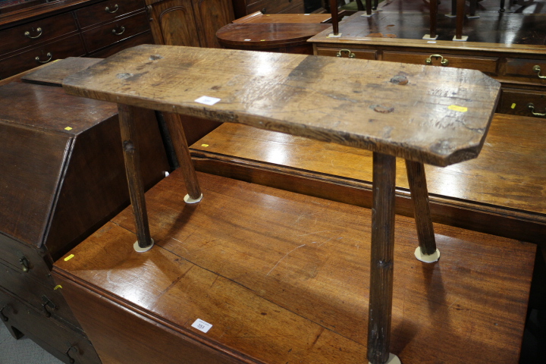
How broad is the wooden furniture leg at pixel (134, 177)?
About 0.04 meters
What is the longest dimension of the bench top plank?
About 0.87 meters
Depth comparison between the drawer front at pixel (447, 60) and the bench top plank: which is farther?
The drawer front
